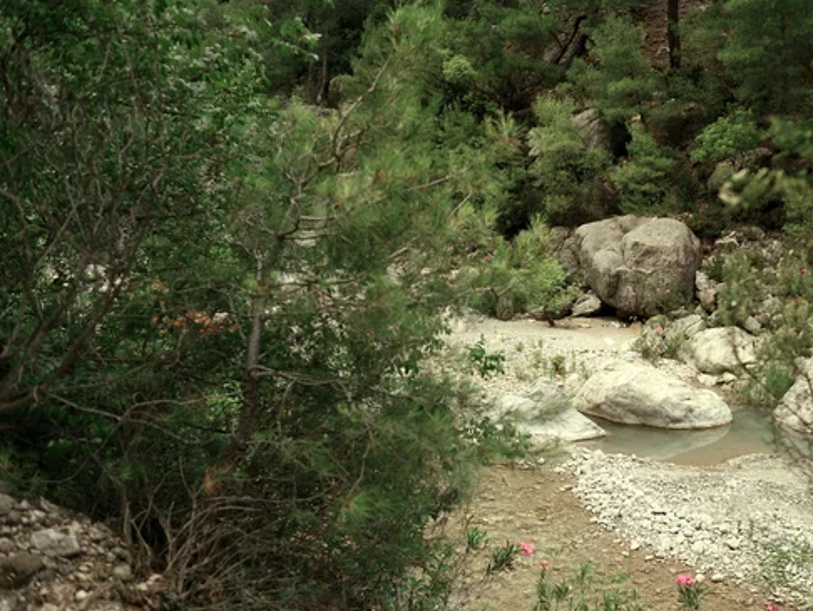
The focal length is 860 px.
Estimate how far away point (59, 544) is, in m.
3.533
